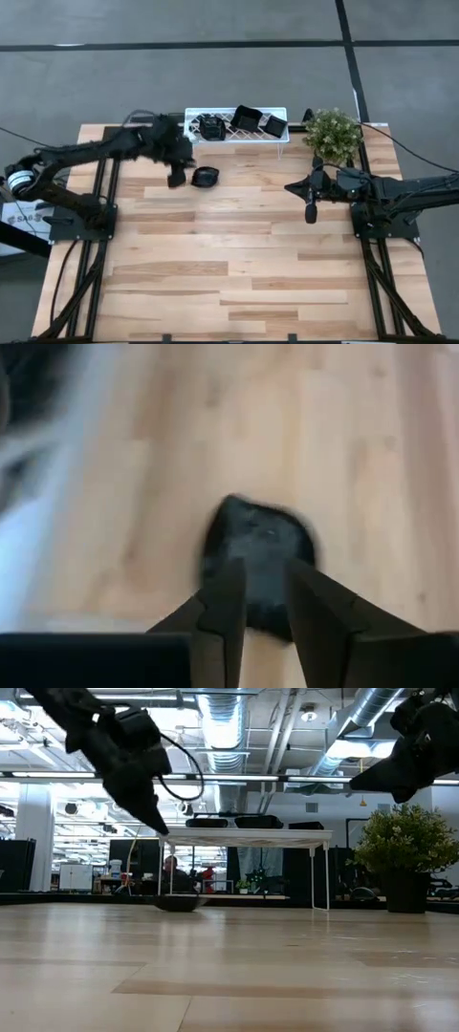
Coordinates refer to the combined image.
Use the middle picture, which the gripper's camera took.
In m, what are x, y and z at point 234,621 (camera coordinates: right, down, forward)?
(0.001, 0.023, 0.068)

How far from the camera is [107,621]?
0.236m

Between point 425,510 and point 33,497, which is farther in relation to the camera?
point 33,497

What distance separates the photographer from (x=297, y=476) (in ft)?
0.866

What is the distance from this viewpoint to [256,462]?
0.272 metres

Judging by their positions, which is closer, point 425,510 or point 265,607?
point 265,607

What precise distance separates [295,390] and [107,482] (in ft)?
0.633

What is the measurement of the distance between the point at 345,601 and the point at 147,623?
0.195 m

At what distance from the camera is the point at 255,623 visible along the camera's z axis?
0.706ft

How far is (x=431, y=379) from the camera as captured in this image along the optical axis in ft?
0.943

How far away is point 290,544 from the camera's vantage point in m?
0.225

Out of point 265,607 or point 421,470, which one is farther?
point 421,470

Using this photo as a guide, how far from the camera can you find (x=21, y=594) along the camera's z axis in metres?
0.247

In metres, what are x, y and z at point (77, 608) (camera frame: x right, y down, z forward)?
(-0.117, 0.071, 0.241)

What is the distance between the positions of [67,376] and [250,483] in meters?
0.223

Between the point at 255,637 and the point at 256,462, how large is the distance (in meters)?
0.143

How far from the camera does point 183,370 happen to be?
0.312m

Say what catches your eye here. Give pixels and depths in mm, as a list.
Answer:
- loose plate (259, 539): 229 mm
